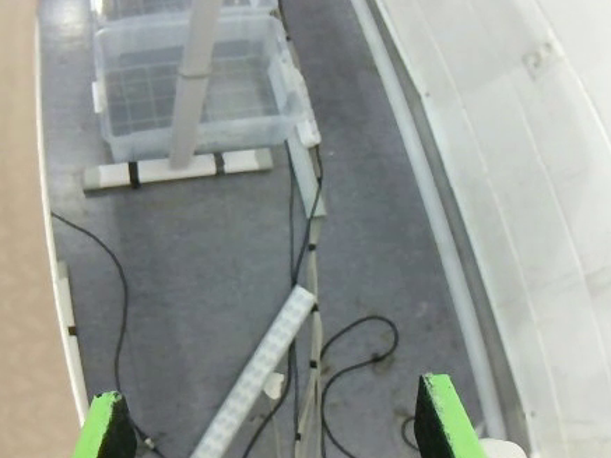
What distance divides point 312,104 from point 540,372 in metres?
1.00

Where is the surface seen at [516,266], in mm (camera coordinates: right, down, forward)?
(553, 91, 1253)

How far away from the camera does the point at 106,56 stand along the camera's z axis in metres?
1.29

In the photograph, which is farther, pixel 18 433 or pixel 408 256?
pixel 408 256

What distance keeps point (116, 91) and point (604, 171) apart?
122.9 cm

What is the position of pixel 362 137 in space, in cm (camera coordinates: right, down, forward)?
(17.2, -27.6, 150.5)

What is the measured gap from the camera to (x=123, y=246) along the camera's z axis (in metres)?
1.20

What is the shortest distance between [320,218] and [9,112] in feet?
3.48

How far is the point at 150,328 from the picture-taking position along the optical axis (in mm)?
1141

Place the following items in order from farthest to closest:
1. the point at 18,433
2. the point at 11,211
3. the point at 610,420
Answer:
the point at 610,420 → the point at 11,211 → the point at 18,433

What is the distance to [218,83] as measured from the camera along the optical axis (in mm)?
1439

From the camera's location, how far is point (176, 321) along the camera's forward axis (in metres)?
1.17

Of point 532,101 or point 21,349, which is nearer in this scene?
point 21,349

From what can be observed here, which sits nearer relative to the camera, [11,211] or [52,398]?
[52,398]

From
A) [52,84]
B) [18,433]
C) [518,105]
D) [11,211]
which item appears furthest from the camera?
[52,84]

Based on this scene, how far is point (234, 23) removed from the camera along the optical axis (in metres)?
1.37

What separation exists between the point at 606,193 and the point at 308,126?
2.643 ft

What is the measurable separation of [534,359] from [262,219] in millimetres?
809

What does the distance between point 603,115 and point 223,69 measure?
1040 millimetres

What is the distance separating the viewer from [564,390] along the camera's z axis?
1115 mm

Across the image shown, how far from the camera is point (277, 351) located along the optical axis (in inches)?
46.52

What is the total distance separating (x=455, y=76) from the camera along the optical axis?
1.38 meters

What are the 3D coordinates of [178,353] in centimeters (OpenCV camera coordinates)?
(-29.8, 29.0, 113.8)
